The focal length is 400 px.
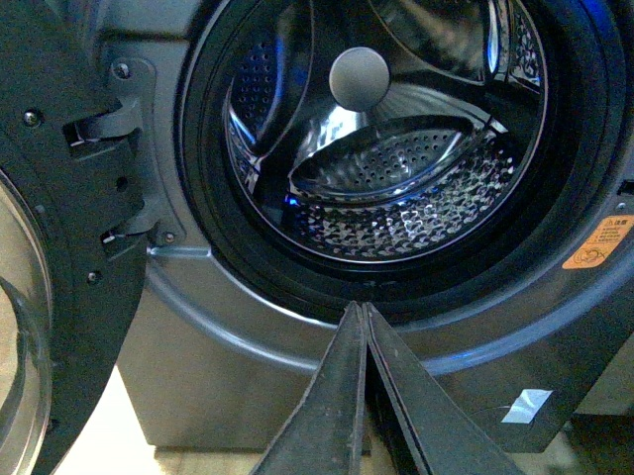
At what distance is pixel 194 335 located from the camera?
0.420 metres

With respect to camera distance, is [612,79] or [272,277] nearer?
[612,79]

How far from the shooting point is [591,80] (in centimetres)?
29.2

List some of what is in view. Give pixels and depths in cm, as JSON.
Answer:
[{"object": "open door", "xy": [50, 248], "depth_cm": 23.3}, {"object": "black rubber seal", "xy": [209, 228], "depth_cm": 35.1}, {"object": "drum", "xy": [396, 198], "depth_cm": 80.0}]

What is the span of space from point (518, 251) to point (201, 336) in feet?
1.103

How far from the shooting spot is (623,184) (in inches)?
12.44

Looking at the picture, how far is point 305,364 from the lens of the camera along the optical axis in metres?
0.447

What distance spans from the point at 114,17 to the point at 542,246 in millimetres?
395

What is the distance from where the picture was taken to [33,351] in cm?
21.5

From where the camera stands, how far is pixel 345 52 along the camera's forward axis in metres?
0.673

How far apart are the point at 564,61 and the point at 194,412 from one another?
21.28 inches

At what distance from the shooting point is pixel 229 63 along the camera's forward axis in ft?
0.915

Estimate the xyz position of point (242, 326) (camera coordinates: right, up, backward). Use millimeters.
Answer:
(-79, -89, -420)

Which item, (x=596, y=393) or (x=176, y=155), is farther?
(x=596, y=393)

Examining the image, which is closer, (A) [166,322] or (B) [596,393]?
(A) [166,322]

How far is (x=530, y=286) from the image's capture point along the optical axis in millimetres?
387

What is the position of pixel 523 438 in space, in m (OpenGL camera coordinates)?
(0.287, -0.272, -0.543)

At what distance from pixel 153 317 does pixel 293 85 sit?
488mm
